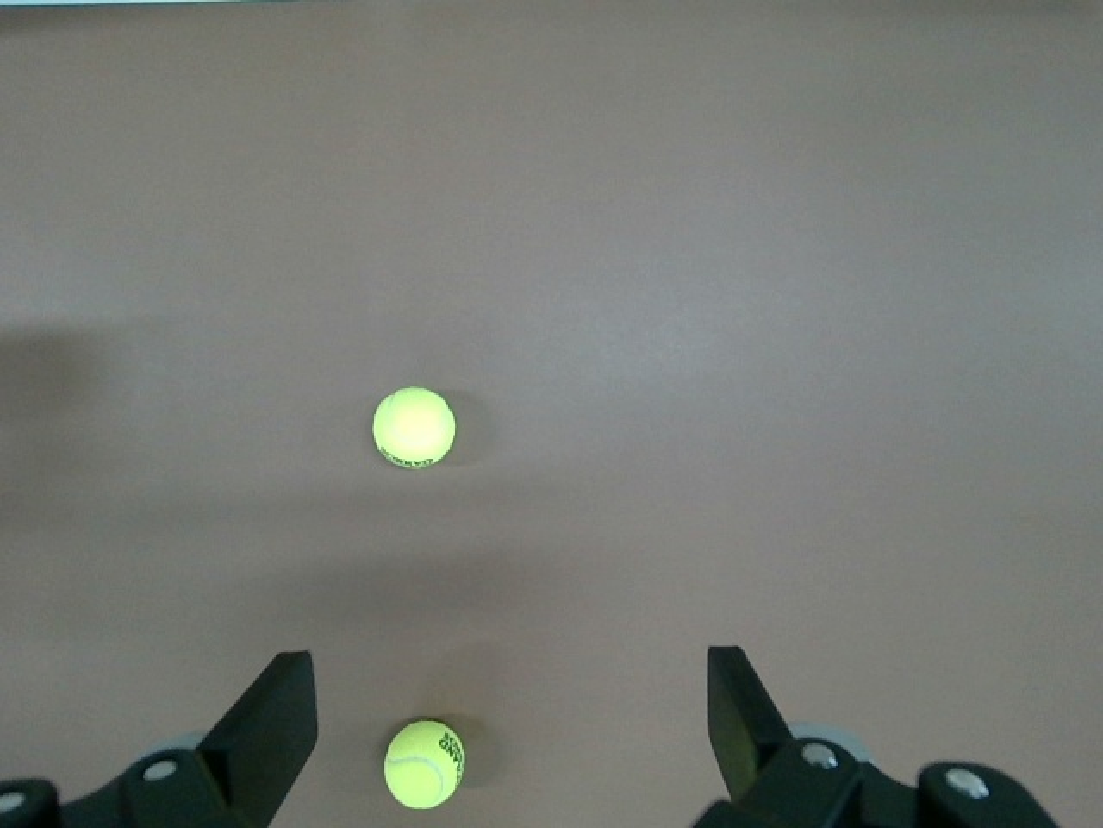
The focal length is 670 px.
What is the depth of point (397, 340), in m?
0.590
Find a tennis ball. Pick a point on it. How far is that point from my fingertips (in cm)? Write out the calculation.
Where the fingertips would meet: pixel (511, 659), depth ≈ 16.4 cm
Tennis ball: pixel (423, 768), depth ≈ 54.0 cm
Ahead = object depth - fingertip depth = 54.0 - 16.4 = 37.6 cm
Right of the fingertips ≈ -9.7 cm
Down from the fingertips ≈ 22.7 cm
Distance = sqrt(ahead^2 + right^2 + down^2) = sqrt(37.6^2 + (-9.7)^2 + 22.7^2) = 45.0 cm
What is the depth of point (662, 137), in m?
0.588
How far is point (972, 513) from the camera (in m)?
0.602
